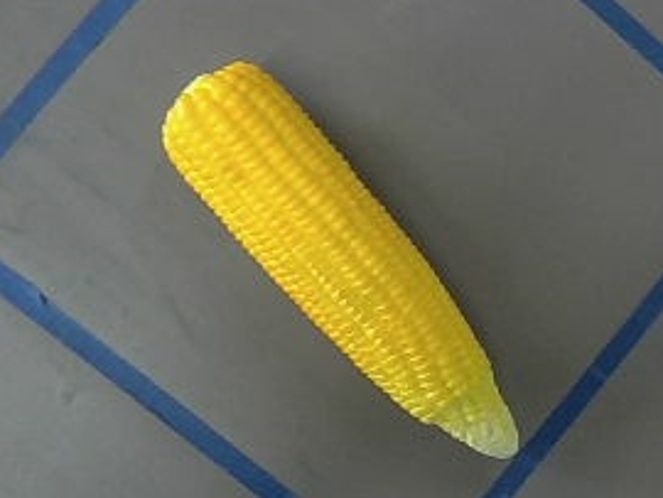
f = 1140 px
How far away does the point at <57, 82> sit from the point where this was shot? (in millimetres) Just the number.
454
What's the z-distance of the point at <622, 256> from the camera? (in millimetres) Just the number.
463
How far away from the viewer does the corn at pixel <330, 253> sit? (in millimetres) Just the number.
412
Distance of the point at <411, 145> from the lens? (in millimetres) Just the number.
460
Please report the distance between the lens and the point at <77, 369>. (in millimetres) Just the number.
457
